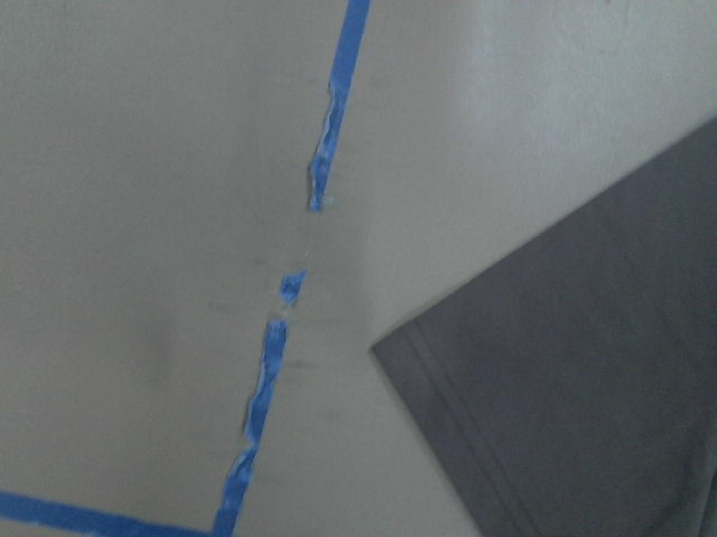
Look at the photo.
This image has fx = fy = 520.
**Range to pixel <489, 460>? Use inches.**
9.2

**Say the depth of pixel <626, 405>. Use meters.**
0.245

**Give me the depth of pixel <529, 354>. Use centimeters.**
24.1

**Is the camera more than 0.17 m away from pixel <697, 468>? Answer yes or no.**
Yes

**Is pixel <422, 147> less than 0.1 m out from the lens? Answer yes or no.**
No

